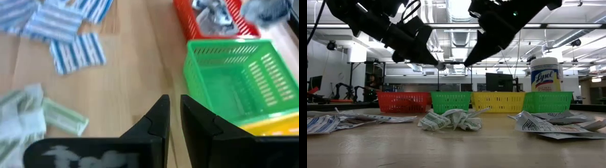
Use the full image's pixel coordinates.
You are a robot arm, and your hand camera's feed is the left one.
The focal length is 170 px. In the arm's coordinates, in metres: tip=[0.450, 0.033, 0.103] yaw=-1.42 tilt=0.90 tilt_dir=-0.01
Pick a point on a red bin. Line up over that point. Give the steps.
Red bin: pixel (217, 12)
Going straight down, the gripper lands at: (153, 134)
Error right in the image ≈ 0.091 m
Error up in the image ≈ 0.181 m
Image right, in the arm's axes = (cos(yaw), sin(yaw)) = (cos(-1.42), sin(-1.42)) = (0.150, -0.989)
Image up, in the arm's axes = (-sin(yaw), cos(yaw)) = (0.989, 0.150)
Move = error right · image right + error up · image up = 0.091 · (0.150, -0.989) + 0.181 · (0.989, 0.150) = (0.193, -0.063) m
Goal = tip + move = (0.450, 0.033) + (0.193, -0.063) = (0.643, -0.030) m
Length of the move = √(0.193² + (-0.063)²) = 0.203 m
Lined up before moving (within 0.02 m)? 0.203 ≥ 0.02, so no
